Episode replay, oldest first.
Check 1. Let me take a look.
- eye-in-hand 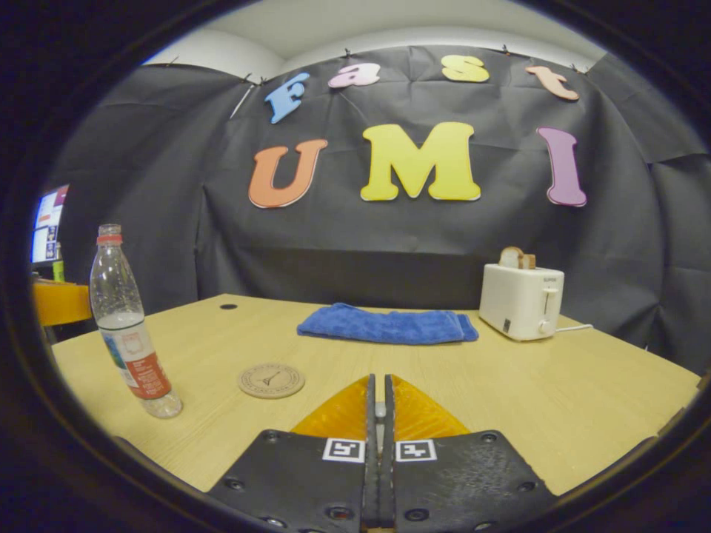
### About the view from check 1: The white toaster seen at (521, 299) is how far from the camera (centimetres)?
40.6 cm.

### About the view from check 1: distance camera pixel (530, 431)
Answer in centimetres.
14.3 cm.

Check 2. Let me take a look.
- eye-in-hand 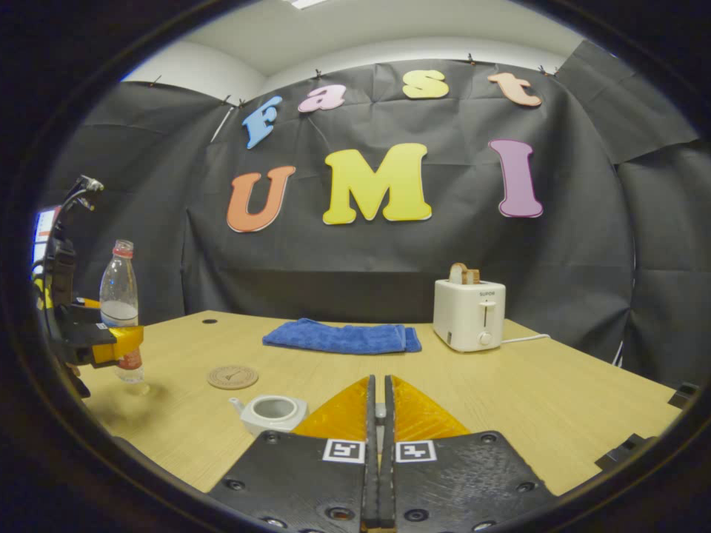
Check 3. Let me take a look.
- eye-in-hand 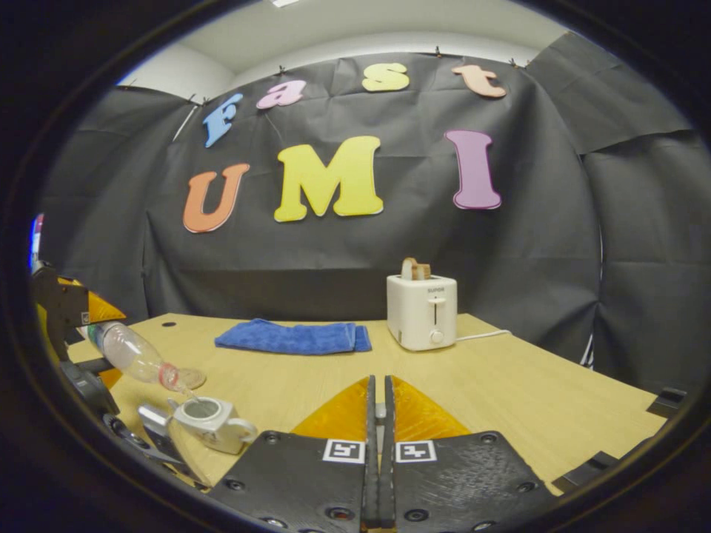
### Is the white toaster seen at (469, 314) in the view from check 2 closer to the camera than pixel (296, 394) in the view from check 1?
No.

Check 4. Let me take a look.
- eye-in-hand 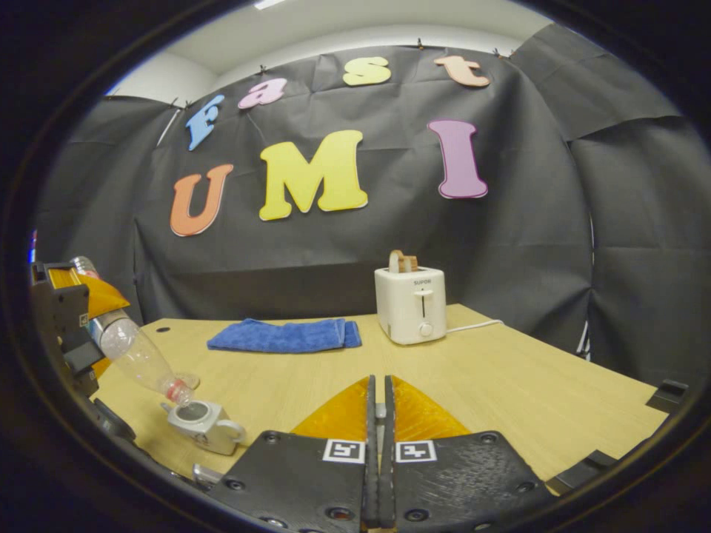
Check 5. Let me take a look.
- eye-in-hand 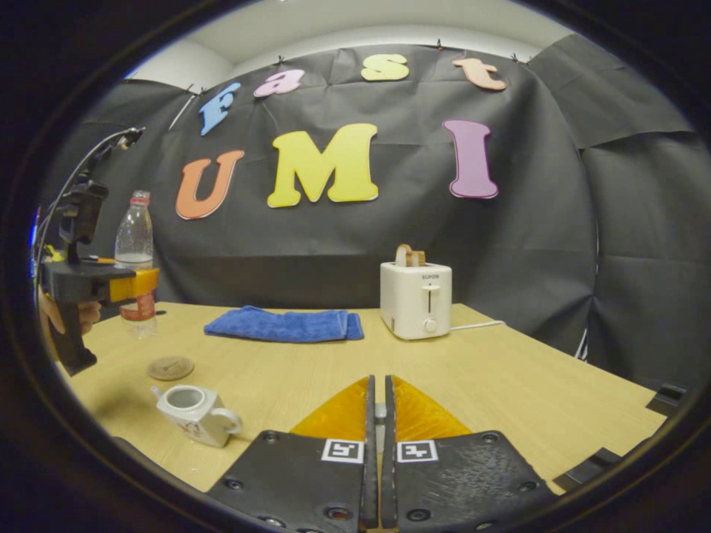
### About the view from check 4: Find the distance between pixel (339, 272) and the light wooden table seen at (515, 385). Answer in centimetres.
59.6 cm.

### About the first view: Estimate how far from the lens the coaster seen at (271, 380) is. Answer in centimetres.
27.8 cm.

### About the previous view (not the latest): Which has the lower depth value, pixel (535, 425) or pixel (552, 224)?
Pixel (535, 425).

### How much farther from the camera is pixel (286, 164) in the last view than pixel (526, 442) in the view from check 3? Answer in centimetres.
62.3 cm.

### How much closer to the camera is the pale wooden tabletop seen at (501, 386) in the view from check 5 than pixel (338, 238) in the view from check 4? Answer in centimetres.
49.2 cm.

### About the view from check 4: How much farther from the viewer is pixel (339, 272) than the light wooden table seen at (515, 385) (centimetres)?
50.5 cm.

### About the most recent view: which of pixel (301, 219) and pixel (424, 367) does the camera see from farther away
Pixel (301, 219).

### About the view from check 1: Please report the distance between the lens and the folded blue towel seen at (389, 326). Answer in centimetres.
50.4 cm.

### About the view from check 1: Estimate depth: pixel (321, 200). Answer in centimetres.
81.5 cm.

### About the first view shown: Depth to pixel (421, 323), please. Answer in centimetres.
51.2 cm.

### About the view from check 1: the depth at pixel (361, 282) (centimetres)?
78.9 cm.

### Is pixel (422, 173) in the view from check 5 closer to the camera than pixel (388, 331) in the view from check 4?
No.

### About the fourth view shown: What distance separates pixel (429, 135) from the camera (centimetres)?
65.8 cm.

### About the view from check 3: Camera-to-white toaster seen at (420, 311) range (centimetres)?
46.8 cm.

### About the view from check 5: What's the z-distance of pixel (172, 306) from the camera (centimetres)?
79.7 cm.

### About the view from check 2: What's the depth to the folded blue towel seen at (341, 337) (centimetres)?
57.5 cm.

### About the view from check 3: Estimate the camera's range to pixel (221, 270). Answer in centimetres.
82.0 cm.

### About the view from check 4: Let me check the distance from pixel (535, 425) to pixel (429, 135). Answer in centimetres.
84.3 cm.

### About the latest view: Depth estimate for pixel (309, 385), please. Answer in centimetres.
30.5 cm.

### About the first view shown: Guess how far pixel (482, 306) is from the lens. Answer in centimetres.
59.6 cm.

